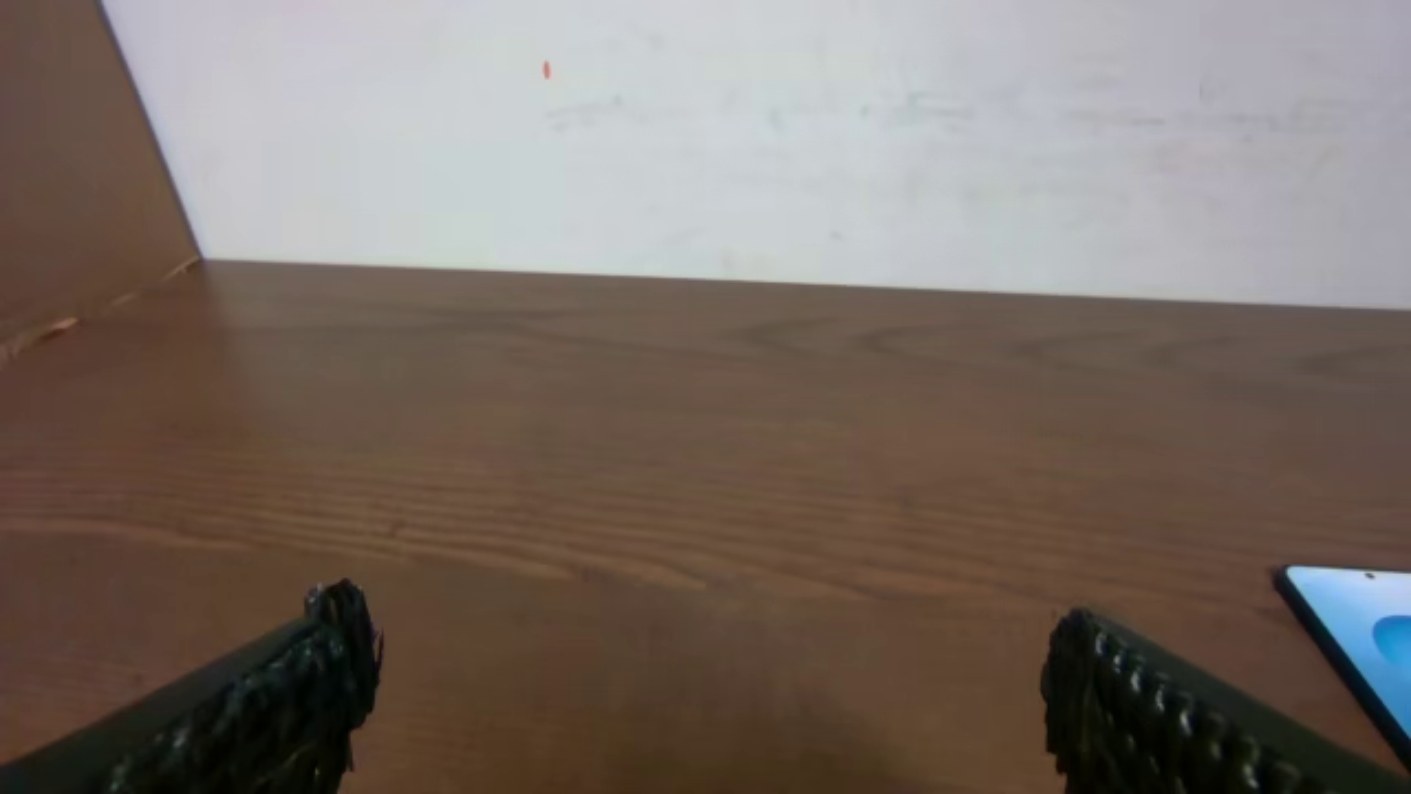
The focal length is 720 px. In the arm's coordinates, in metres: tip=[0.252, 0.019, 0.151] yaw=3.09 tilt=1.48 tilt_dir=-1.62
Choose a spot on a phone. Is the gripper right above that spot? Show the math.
Phone: pixel (1350, 603)
Spot straight below the gripper: below the image
Offset right in the image ≈ 0.277 m
Offset up in the image ≈ 0.152 m
Image right, in the arm's axes = (cos(yaw), sin(yaw)) = (cos(3.09), sin(3.09)) = (-0.999, 0.052)
Image up, in the arm's axes = (-sin(yaw), cos(yaw)) = (-0.052, -0.999)
Move = offset right · image right + offset up · image up = 0.277 · (-0.999, 0.052) + 0.152 · (-0.052, -0.999) = (-0.285, -0.137) m
Target = tip + move = (0.252, 0.019) + (-0.285, -0.137) = (-0.033, -0.118) m
Length of the move = √((-0.285)² + (-0.137)²) = 0.316 m
Lined up (within 0.02 m)? 0.316 ≥ 0.02, so no
